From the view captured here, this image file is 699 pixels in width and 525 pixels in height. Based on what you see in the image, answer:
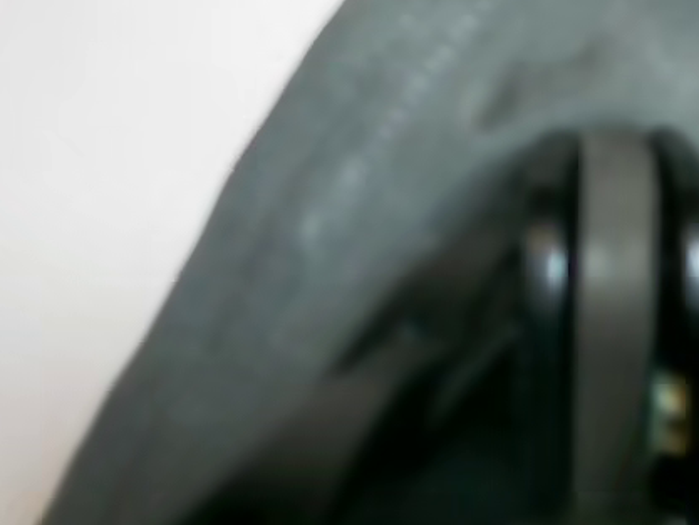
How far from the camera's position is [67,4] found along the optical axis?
0.134 metres

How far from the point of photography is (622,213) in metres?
0.094

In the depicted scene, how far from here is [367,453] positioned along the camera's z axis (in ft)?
0.243

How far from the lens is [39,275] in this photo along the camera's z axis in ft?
0.461

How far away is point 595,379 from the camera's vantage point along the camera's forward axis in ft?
0.313

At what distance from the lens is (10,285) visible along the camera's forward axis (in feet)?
0.465

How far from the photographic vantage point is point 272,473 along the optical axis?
0.244ft

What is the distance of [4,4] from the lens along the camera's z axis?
13.6cm
